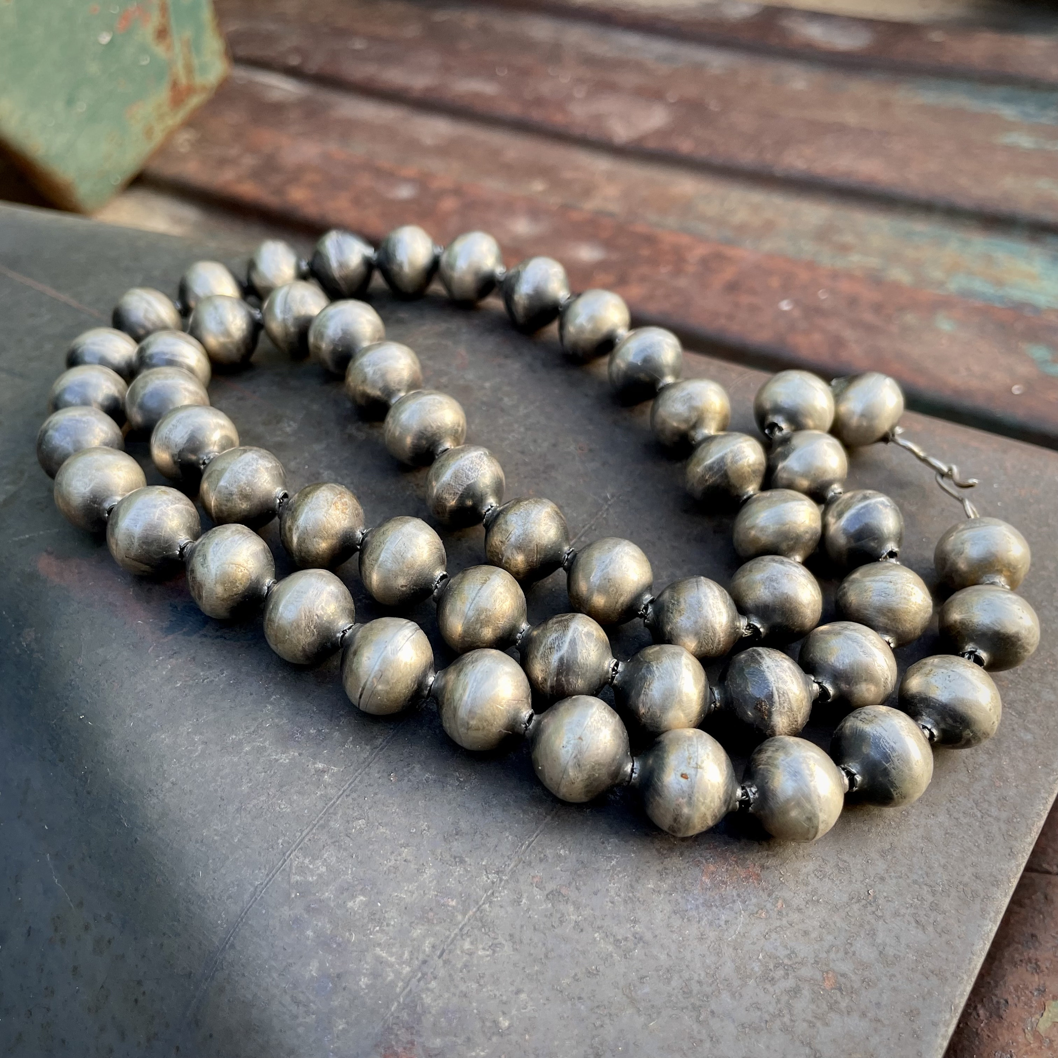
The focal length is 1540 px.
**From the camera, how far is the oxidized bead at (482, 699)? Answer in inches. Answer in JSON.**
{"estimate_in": 6.0}

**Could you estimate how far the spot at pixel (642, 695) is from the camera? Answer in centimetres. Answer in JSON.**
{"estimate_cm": 15.6}

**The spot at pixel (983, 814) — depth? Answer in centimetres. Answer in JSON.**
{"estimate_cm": 15.6}

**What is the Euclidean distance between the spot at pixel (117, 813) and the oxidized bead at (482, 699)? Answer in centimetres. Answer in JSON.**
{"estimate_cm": 3.9}

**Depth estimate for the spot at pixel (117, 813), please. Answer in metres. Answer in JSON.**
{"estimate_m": 0.154}

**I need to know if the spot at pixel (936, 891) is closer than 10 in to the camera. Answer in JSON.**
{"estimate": true}

